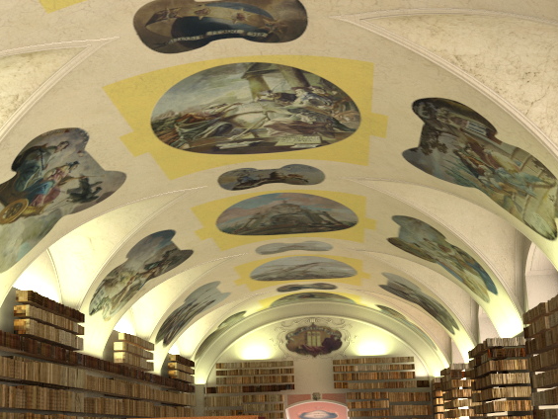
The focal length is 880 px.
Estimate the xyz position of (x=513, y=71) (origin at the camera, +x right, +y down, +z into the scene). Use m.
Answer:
(3.25, -1.92, 12.67)

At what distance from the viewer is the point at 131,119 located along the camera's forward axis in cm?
1522

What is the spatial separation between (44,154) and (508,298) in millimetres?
11837

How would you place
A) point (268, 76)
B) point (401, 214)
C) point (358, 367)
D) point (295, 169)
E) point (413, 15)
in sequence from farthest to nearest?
1. point (358, 367)
2. point (401, 214)
3. point (295, 169)
4. point (268, 76)
5. point (413, 15)

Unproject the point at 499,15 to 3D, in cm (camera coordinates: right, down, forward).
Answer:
(261, -231, 1081)

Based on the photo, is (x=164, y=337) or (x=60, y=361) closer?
(x=60, y=361)

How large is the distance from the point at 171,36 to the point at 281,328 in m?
27.3

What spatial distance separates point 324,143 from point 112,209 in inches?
191

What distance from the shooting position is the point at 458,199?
65.4ft

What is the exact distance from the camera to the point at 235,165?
747 inches

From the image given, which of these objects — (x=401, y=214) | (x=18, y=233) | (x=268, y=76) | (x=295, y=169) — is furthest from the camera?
(x=401, y=214)

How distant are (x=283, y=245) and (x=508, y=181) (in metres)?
12.5

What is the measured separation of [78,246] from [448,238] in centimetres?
896

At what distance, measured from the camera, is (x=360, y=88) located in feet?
47.6

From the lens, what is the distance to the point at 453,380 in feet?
92.0

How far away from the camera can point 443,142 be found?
1568 cm

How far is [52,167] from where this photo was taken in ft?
50.8

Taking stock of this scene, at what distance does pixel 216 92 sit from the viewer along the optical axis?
588 inches

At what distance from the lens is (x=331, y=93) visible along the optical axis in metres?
14.9

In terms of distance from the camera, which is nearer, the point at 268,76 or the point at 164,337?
the point at 268,76

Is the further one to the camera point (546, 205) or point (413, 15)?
point (546, 205)

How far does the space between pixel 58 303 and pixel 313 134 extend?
7.14 m

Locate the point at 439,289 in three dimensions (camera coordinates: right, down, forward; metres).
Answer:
(5.08, 2.54, 28.33)
